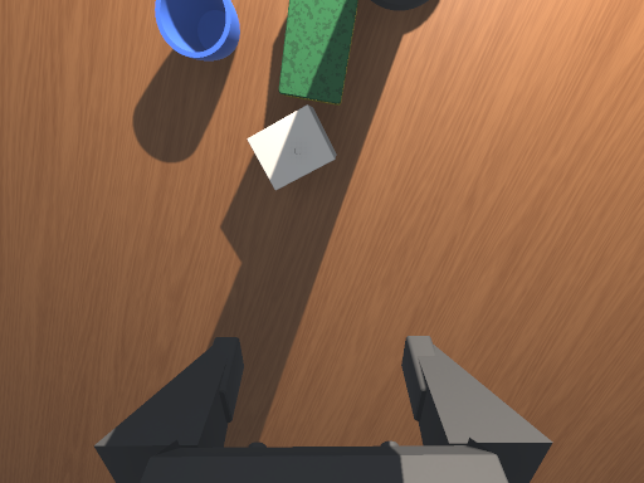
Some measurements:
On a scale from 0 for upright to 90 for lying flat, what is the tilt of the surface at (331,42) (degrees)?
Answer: 90
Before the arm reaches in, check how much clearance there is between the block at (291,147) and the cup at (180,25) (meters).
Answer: 0.070
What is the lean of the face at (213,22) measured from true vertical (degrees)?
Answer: 90
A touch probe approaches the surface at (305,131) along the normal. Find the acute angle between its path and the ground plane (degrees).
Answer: 90
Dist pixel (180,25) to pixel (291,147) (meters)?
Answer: 0.146
